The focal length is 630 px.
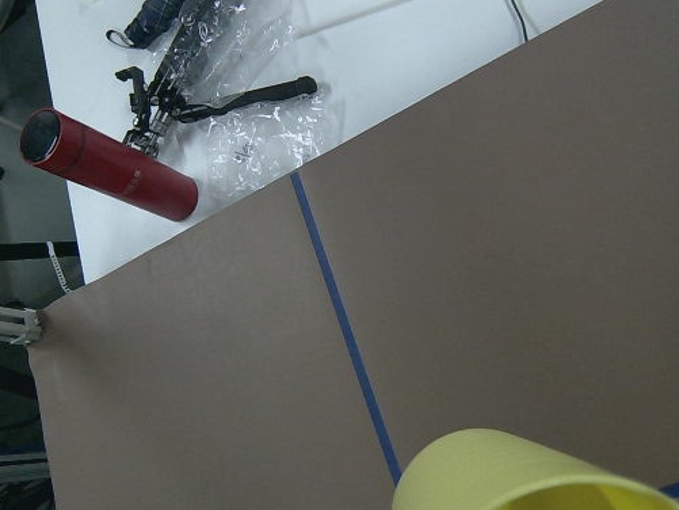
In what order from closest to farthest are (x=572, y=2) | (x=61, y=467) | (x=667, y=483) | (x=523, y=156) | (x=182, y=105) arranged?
1. (x=667, y=483)
2. (x=523, y=156)
3. (x=572, y=2)
4. (x=61, y=467)
5. (x=182, y=105)

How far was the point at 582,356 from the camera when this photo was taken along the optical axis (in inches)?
19.53

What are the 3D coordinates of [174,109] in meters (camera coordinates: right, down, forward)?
(-0.199, -0.176, 0.771)

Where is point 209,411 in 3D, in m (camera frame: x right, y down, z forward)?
(-0.131, 0.158, 0.638)

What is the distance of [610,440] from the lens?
0.47m

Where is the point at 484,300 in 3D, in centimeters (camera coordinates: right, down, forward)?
(12.5, 3.9, 53.8)

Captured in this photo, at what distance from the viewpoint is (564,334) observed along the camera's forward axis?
50.5 centimetres

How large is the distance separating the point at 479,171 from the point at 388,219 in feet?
0.31

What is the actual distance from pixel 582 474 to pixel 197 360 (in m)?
0.53

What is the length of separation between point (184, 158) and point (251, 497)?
1.297 ft

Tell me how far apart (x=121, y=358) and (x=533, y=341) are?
44.2 cm

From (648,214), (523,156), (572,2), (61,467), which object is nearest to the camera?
(648,214)

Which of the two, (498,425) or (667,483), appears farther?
(498,425)

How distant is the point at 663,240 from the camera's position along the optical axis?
1.593ft

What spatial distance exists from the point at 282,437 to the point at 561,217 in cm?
32.4

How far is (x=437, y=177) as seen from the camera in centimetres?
57.9

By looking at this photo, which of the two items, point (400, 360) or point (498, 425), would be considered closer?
point (498, 425)

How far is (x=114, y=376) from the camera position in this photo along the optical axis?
2.292 feet

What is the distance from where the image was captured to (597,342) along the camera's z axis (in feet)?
1.62

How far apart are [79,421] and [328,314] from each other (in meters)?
0.33

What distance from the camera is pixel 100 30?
2.864 ft

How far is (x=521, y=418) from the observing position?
1.664ft

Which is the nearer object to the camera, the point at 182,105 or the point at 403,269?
the point at 403,269
